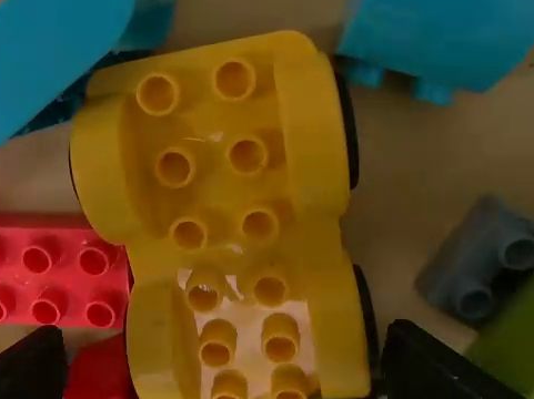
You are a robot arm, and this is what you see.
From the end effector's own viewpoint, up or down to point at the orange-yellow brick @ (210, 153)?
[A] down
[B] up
[B] up
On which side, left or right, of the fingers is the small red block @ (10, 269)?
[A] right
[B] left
[B] left
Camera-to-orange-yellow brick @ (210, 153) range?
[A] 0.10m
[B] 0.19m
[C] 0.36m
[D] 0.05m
[A] 0.10m
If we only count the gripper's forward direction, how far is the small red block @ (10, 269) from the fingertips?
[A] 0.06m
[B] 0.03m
[B] 0.03m
